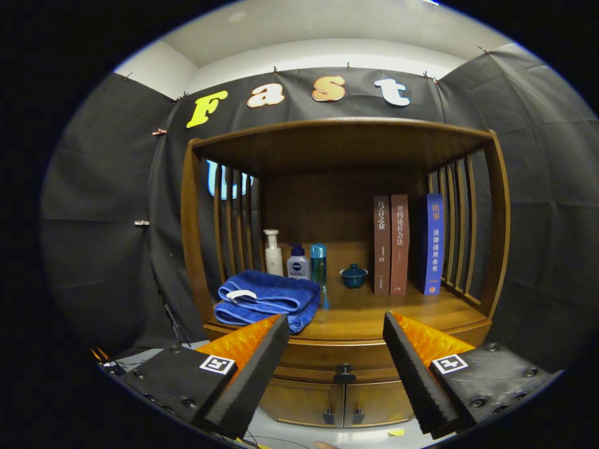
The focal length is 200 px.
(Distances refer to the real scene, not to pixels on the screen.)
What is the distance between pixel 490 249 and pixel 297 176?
56.5 centimetres

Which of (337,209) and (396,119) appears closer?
(396,119)

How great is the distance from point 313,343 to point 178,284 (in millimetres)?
1200

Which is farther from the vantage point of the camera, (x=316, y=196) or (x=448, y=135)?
(x=316, y=196)

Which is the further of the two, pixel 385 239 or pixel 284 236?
pixel 284 236

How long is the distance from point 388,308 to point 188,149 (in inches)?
20.64

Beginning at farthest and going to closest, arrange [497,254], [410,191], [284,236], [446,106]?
[446,106], [284,236], [410,191], [497,254]

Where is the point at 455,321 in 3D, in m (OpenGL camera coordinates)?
(0.263, -0.197, -0.238)

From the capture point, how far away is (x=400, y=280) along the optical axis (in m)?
0.414

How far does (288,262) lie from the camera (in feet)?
1.752

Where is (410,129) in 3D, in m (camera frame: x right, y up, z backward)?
(0.158, 0.170, -0.244)

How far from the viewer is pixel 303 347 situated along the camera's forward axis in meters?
0.260

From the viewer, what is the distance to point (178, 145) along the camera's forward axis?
1.084 m

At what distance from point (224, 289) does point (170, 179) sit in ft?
3.653

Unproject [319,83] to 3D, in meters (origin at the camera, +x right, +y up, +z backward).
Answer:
(0.064, 1.008, -0.978)

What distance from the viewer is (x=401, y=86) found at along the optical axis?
887mm

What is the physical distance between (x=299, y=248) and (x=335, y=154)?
0.284m

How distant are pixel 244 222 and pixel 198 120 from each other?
1099mm

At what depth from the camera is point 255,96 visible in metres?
1.040

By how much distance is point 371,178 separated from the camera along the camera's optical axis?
0.579 m

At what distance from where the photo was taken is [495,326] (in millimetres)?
462

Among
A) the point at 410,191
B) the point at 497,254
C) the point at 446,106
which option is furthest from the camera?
the point at 446,106

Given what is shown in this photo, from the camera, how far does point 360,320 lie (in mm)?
323
